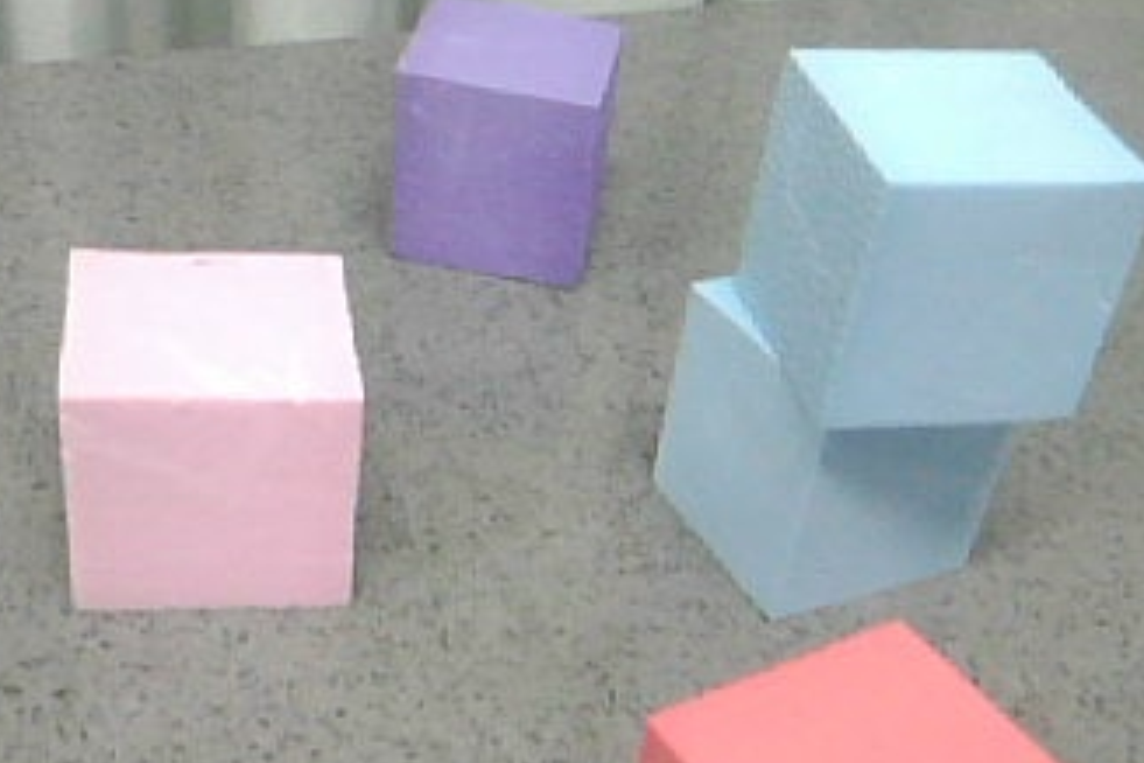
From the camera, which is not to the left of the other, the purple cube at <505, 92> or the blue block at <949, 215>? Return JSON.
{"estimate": "the blue block"}

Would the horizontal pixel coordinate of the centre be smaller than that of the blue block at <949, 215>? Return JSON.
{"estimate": "yes"}

